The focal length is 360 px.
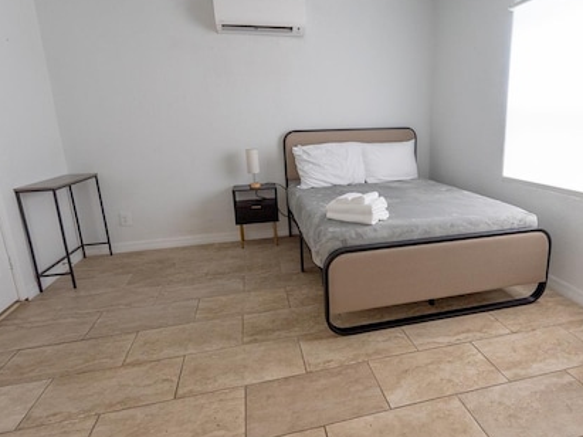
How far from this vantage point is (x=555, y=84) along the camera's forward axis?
6.86 ft

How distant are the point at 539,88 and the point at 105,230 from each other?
3851 mm

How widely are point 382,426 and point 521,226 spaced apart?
1.44 metres

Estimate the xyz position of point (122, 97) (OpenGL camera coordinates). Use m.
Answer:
(-1.45, 1.08, -3.45)

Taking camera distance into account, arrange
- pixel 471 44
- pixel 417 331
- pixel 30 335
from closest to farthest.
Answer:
pixel 417 331 → pixel 30 335 → pixel 471 44

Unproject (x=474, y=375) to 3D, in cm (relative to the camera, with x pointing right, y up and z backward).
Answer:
(87, -74, -157)

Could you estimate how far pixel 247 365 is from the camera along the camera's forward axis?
1851 millimetres

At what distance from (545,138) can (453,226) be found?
1.02 m

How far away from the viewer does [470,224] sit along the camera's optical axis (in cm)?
199

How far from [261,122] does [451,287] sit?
7.99 ft

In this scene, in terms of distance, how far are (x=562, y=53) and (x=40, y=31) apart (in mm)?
3976

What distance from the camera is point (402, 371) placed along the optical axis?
5.47 feet

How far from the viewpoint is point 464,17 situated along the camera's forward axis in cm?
295

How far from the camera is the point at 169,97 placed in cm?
347

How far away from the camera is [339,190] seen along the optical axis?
300 centimetres

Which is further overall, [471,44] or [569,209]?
[471,44]

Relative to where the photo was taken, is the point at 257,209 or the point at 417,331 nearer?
the point at 417,331

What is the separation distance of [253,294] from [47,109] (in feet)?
7.75

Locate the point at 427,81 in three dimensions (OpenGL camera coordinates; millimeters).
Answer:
(1495, 1487, -3659)

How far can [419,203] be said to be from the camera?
239cm

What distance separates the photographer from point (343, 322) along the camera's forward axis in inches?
83.9

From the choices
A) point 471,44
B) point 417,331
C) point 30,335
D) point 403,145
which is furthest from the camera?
point 403,145

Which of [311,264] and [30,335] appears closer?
[30,335]
